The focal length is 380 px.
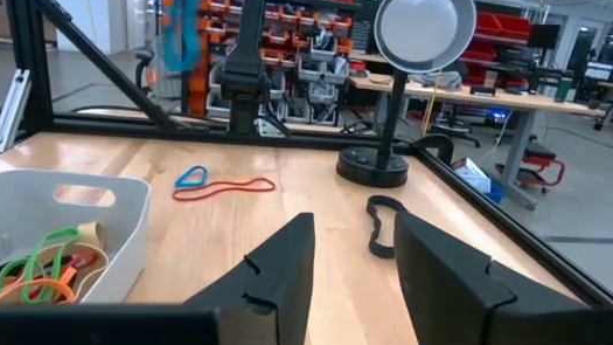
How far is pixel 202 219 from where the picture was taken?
465 mm

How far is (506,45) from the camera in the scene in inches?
152.16

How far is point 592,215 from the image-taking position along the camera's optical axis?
2.556 m

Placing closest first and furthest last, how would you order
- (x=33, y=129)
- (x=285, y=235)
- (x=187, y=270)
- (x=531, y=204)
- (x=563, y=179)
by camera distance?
1. (x=285, y=235)
2. (x=187, y=270)
3. (x=33, y=129)
4. (x=531, y=204)
5. (x=563, y=179)

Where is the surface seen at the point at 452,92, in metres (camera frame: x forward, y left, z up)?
(2.333, -0.911, 0.496)

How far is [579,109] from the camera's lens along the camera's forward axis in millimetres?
2418

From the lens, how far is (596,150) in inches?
167.95

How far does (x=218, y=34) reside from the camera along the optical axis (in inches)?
88.16

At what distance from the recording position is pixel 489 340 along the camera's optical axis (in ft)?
0.193

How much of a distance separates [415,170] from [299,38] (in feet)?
5.581

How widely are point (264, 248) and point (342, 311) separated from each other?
0.287 m

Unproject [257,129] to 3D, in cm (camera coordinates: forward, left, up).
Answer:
(76.7, 9.8, 8.7)

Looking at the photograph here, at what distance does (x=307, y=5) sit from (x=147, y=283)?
6.843 feet

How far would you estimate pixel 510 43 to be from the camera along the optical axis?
3849mm

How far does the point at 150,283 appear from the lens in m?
0.350

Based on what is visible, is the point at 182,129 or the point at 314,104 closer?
the point at 182,129

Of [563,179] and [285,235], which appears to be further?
[563,179]

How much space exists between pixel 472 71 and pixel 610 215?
1.590m

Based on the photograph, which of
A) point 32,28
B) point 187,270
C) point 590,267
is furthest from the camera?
point 590,267

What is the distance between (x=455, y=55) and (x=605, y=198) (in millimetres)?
3245

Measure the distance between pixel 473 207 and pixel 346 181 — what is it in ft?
0.664

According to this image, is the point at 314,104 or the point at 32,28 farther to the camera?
the point at 314,104

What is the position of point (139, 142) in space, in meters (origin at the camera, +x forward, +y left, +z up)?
(0.694, 0.302, 0.055)
